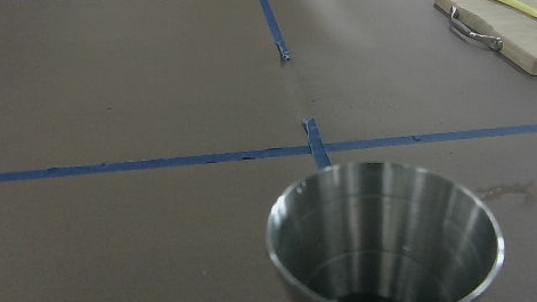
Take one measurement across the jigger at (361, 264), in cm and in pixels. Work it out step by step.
Physical span ≈ 6.2 cm
Edge pixels: (274, 264), (502, 264)
Apparent span = 502 - 274 = 228 px
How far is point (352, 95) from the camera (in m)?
0.434
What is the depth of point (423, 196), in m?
0.176
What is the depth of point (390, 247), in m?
0.181
